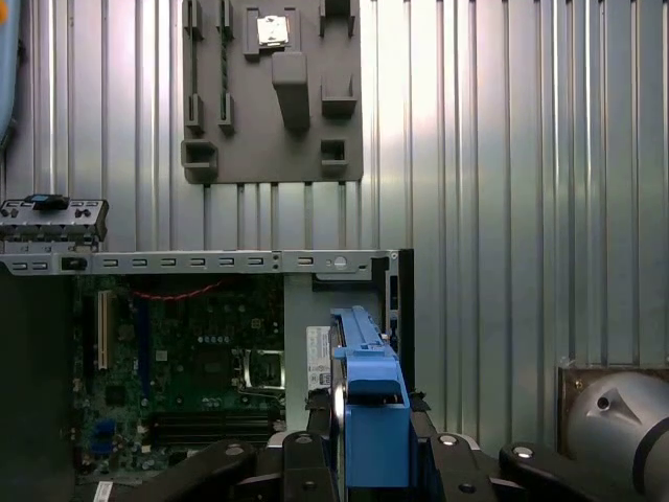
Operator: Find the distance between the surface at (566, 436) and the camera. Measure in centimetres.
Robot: 48.9 cm.
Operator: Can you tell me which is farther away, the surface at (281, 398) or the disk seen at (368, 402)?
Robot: The surface at (281, 398).
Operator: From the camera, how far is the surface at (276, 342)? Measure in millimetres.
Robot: 466 mm.
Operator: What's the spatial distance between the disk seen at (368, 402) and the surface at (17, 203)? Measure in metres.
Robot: 0.375 m.
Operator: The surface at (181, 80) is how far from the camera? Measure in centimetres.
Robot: 48.2 cm.
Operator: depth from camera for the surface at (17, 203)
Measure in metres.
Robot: 0.358 m.
